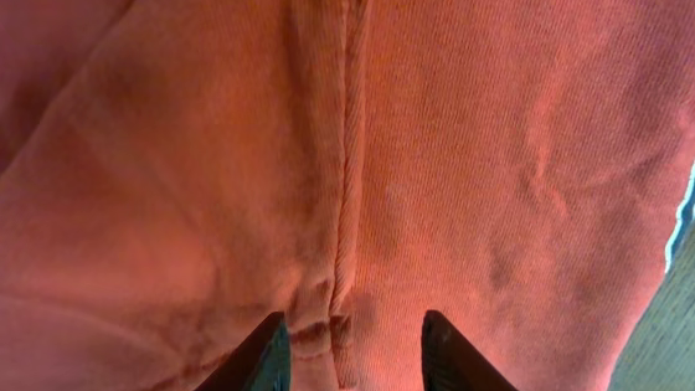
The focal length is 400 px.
I'd like the distance from the camera to the surface at (36, 349). Report lengths in cm. No need to be exact.
=> 12cm
What's the range from the camera to the surface at (334, 183), in cm? No need to be exact.
=> 10cm
Where along the depth axis is the surface at (106, 78), counting from the camera, in cm? No need to be exact.
=> 9cm
